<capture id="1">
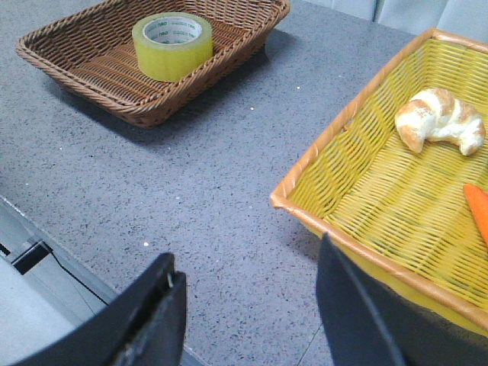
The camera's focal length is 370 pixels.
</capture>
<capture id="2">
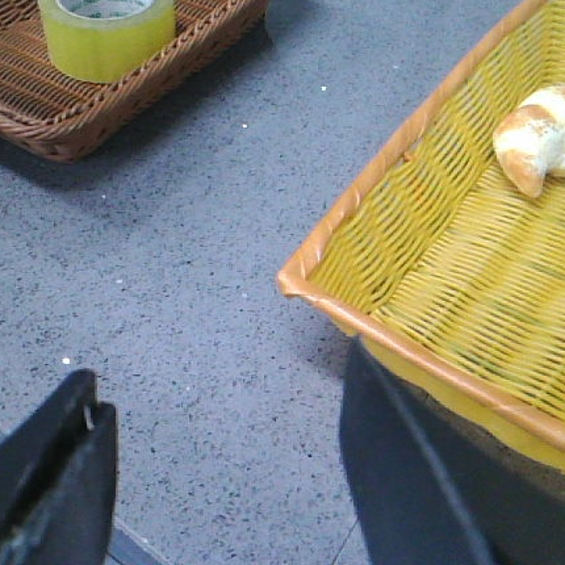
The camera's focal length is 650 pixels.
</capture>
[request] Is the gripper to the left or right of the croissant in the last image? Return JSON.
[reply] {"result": "left"}
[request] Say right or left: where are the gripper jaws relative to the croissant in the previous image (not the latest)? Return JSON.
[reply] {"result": "left"}
